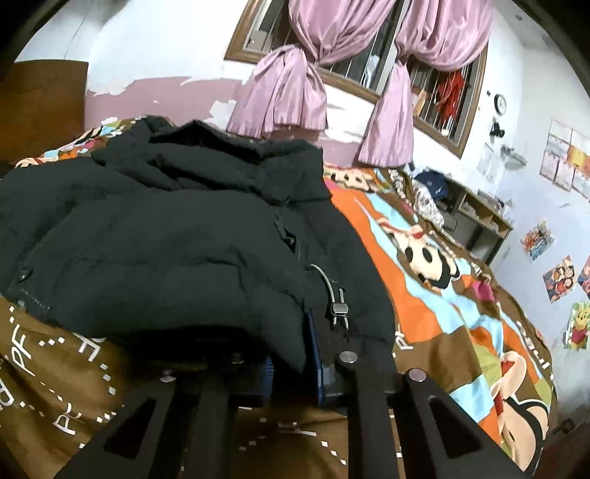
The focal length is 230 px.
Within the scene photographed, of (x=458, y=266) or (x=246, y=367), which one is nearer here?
(x=246, y=367)

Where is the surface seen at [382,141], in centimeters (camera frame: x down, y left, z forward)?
(-66.0, -52.1, 110.3)

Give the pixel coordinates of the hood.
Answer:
[207,147]

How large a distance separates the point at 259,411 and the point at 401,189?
3.792 ft

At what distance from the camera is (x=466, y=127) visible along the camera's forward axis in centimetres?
114.8

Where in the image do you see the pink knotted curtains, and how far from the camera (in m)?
[295,92], 0.896 m

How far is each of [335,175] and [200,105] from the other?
79.2cm

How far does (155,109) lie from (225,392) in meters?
1.343

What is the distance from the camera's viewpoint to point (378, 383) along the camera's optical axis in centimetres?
6.4

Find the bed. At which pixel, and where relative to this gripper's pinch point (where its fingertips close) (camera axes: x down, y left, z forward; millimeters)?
[461,332], offset (59, -213, 85)

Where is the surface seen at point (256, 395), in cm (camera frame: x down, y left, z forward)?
(4.6, 1.1, 6.4)

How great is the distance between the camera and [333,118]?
106.7cm

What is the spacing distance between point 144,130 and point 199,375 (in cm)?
58.1

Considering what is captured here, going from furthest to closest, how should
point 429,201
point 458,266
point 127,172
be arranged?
point 429,201, point 458,266, point 127,172

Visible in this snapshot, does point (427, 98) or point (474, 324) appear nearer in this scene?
point (474, 324)

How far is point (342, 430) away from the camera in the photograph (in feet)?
0.361

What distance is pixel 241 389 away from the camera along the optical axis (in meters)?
0.065

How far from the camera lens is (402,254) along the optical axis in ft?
1.307

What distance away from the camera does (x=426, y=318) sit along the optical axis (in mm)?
226

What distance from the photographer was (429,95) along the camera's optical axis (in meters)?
1.048
